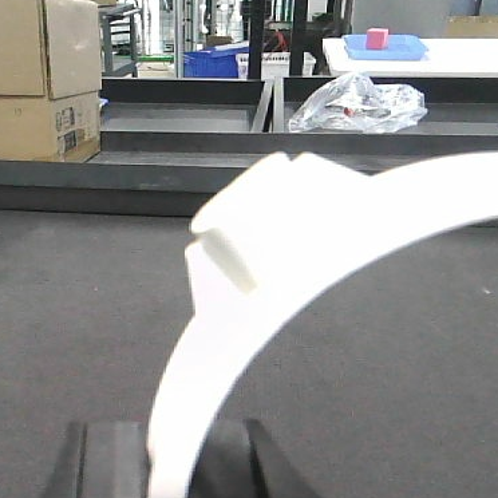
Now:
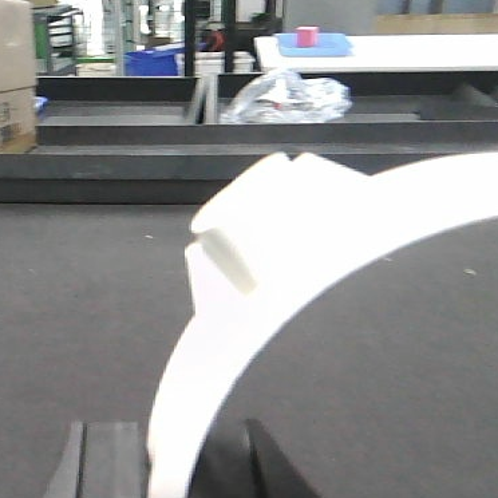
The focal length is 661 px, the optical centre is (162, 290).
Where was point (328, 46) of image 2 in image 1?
[401, 49]
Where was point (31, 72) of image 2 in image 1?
[97, 76]
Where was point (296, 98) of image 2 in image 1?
[369, 104]
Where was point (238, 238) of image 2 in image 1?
moved
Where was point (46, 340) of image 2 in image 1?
[111, 368]
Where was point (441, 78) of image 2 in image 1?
out of view
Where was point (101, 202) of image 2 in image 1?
[166, 214]
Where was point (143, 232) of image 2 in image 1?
hidden
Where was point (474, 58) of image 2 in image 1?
out of view
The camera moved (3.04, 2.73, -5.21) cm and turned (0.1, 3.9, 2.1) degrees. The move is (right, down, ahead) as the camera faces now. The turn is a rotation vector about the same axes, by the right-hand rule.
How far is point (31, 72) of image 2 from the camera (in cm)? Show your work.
Match in image 1: (97, 76)
Lens distortion: small
Corrected for the turn = (97, 76) rotated by (-0.1, -3.9, -2.1) degrees = (43, 79)
Parallax in x = 43 − 31 = 12 px
Pixels from centre = 43 − 162 = -119 px
Depth = (focal length × move right − pixels from centre × move ahead) / parallax = (661 × 3.04 − (-119) × (-5.21)) / 12 = (2009.44 − 619.99) / 12 = 1389.45 / 12 = 115.8 cm
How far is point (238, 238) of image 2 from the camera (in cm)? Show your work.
Match in image 1: it moved, so can't triangulate
Depth by eye ≈ 10.2 cm
